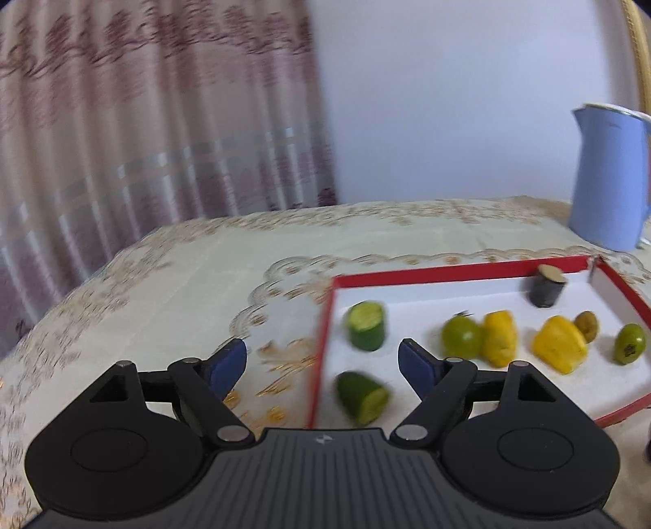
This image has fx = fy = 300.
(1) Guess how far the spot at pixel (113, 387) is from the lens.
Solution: around 0.075 meters
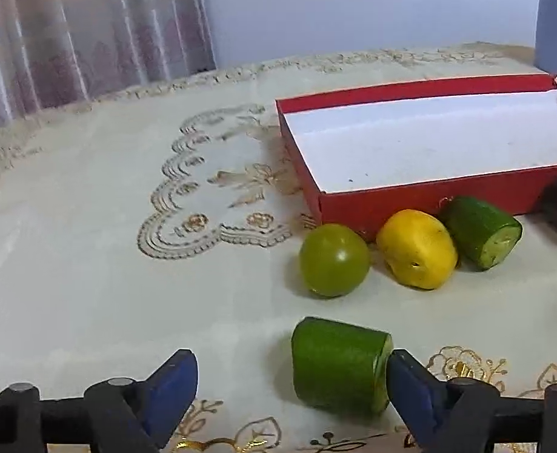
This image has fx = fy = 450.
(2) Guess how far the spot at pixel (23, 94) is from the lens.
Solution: around 0.865 meters
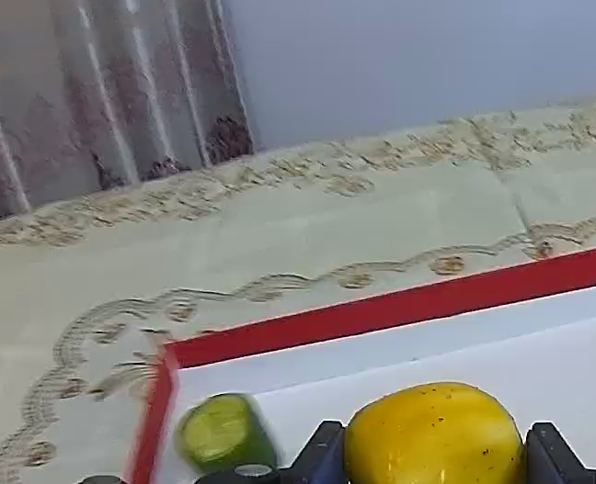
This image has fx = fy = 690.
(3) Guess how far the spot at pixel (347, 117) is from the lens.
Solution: around 1.296 meters
